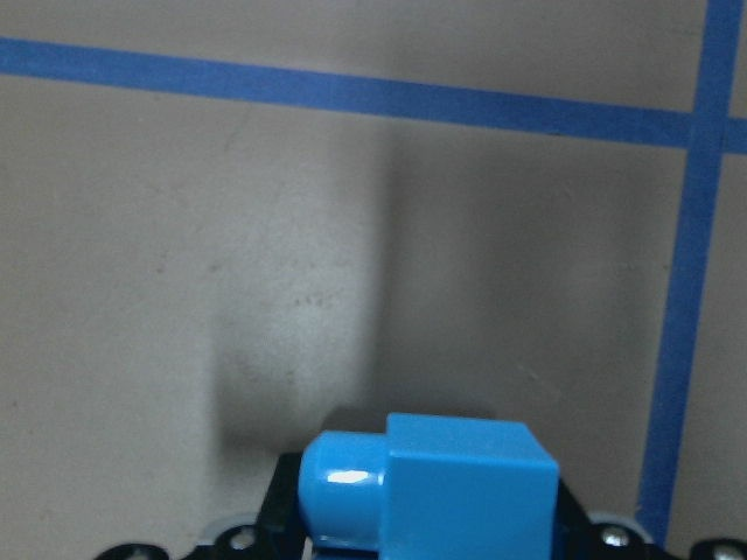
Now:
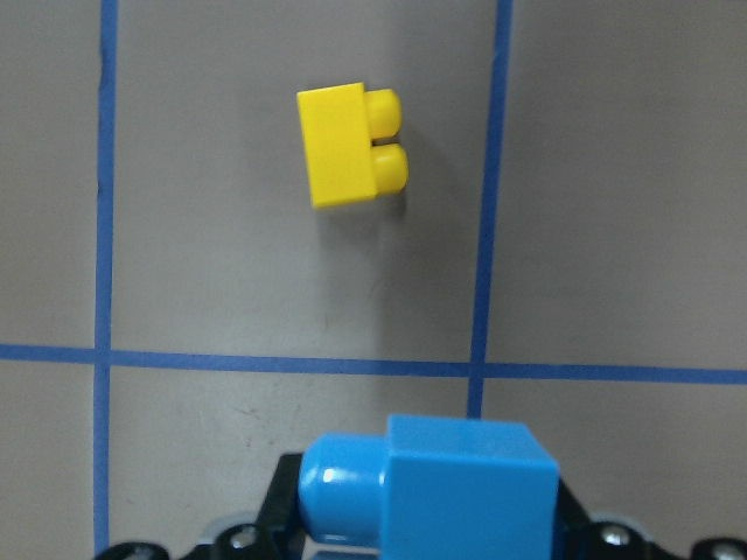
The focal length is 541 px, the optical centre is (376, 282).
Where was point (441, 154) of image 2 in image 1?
out of view
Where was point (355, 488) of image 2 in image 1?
moved
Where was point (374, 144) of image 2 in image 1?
out of view
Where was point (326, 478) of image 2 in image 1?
moved
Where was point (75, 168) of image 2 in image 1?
out of view
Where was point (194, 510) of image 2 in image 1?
[25, 427]
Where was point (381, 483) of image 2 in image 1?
moved
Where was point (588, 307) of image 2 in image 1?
out of view
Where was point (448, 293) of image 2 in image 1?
out of view
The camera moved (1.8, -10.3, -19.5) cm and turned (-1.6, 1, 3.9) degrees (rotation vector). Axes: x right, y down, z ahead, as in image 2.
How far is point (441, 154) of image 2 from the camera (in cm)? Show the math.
In image 1: out of view, so can't triangulate
Depth ≈ 33.4 cm
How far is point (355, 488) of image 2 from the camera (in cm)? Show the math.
In image 1: it moved, so can't triangulate
Depth ≈ 12.7 cm
